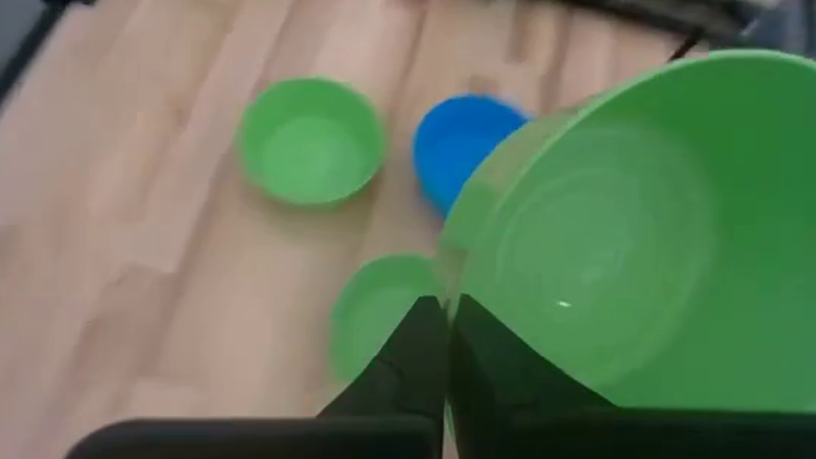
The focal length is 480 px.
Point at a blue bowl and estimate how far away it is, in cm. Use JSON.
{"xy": [469, 121], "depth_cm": 45.3}
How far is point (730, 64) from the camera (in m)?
0.109
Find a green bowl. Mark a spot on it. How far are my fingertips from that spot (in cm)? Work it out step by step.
Where the fingertips would meet: at (442, 316), depth ≈ 10.9 cm
Green bowl: at (311, 134), depth ≈ 43.9 cm
Forward = object depth - fingertip depth = 43.9 - 10.9 = 33.0 cm
Right of the fingertips ≈ -8.6 cm
Down from the fingertips ≈ -10.9 cm
Straight-line distance = sqrt(forward^2 + right^2 + down^2) = sqrt(33.0^2 + (-8.6)^2 + (-10.9)^2) = 35.8 cm
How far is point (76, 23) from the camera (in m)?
0.456
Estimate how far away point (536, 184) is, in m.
0.137
